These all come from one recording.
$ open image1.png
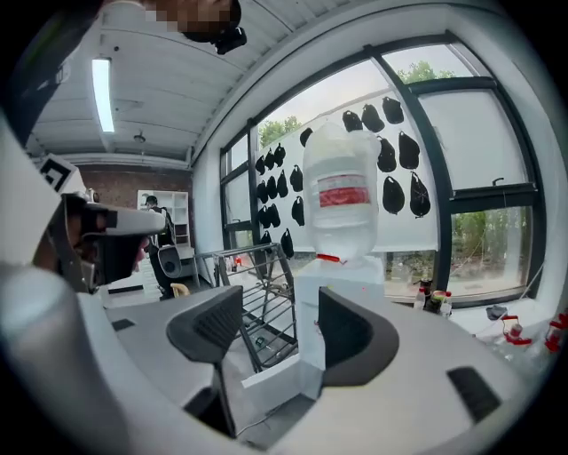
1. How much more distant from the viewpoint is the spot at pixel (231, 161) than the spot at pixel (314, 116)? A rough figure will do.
1.1 m
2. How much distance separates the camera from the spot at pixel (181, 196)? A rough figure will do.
2.3 m
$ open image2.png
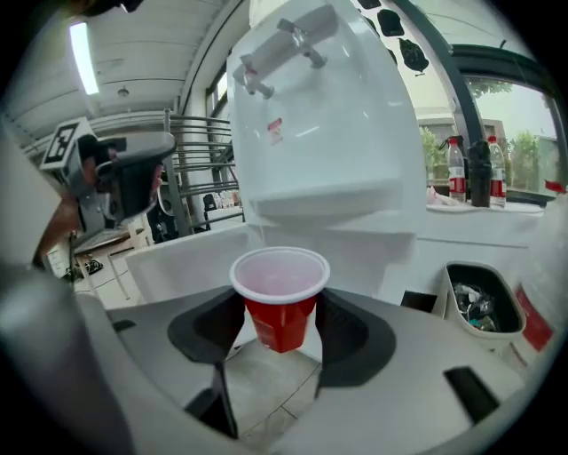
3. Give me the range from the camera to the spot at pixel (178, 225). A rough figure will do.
0.3 m
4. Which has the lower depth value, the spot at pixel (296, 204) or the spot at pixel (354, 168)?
the spot at pixel (354, 168)
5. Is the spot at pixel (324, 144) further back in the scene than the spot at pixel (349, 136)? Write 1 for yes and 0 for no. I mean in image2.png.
1
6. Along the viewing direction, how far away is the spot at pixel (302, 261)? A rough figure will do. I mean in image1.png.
1.2 m
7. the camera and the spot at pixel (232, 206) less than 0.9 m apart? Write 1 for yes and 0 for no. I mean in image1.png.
0
